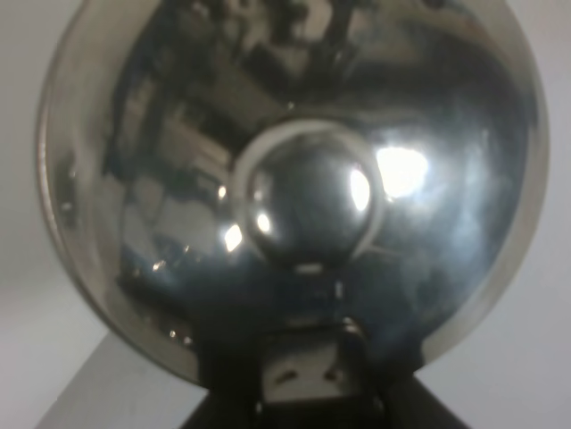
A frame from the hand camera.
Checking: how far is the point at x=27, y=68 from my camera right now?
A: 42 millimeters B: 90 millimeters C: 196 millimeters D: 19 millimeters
C: 196 millimeters
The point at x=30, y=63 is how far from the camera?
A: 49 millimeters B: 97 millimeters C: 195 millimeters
C: 195 millimeters
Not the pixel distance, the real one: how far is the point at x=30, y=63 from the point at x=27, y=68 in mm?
2 millimeters
